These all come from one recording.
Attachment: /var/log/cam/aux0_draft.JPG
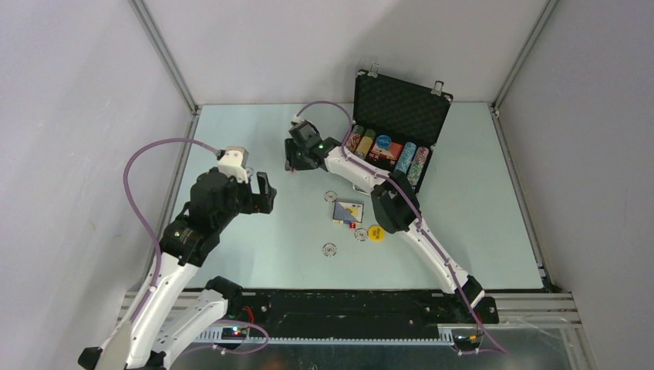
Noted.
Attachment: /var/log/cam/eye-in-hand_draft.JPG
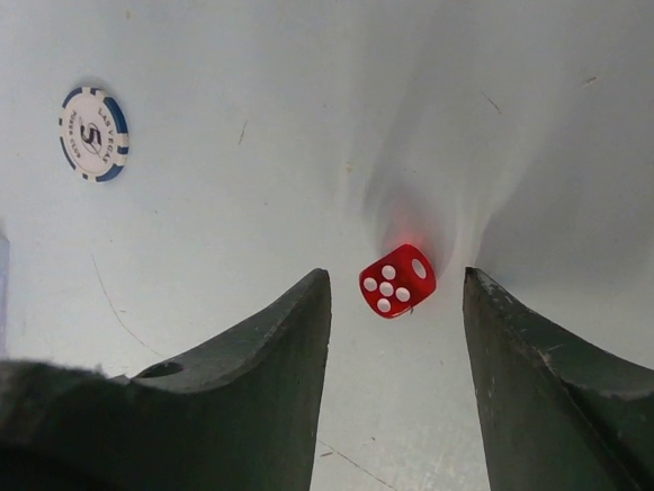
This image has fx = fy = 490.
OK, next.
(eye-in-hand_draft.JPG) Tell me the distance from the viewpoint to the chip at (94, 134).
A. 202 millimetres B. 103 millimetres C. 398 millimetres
A. 202 millimetres
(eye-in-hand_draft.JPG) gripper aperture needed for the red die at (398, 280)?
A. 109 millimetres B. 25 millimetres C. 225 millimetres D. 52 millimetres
B. 25 millimetres
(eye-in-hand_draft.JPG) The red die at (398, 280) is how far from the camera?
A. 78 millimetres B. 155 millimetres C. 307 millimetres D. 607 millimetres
B. 155 millimetres
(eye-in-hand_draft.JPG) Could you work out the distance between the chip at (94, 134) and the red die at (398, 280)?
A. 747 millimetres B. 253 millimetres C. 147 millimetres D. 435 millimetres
C. 147 millimetres
